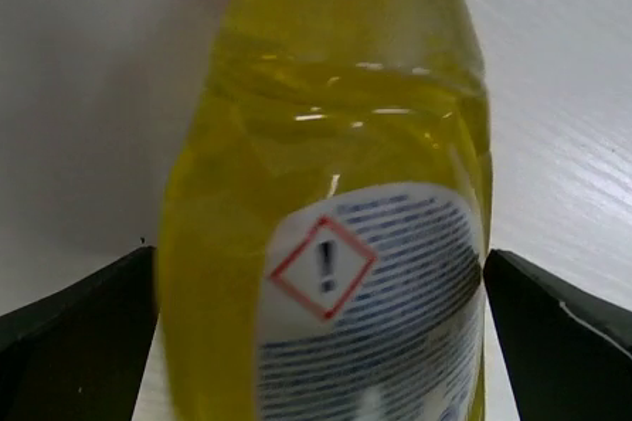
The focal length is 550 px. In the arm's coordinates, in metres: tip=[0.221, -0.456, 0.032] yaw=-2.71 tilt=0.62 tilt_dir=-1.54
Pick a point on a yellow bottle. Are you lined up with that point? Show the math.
Yellow bottle: at (333, 274)
Going straight down, the gripper lands at: (328, 265)
Error right in the picture: about -0.010 m
Error up in the picture: about 0.018 m
Picture right, in the arm's axes = (cos(yaw), sin(yaw)) = (cos(-2.71), sin(-2.71)) = (-0.908, -0.418)
Picture up, in the arm's axes = (-sin(yaw), cos(yaw)) = (0.418, -0.908)
Move = error right * picture right + error up * picture up = -0.010 * (-0.908, -0.418) + 0.018 * (0.418, -0.908) = (0.017, -0.012) m
Target = tip + move = (0.221, -0.456) + (0.017, -0.012) = (0.238, -0.468) m
Distance to move = sqrt(0.017^2 + (-0.012)^2) = 0.021 m
Lined up (within 0.02 m)? 0.021 >= 0.02, so no
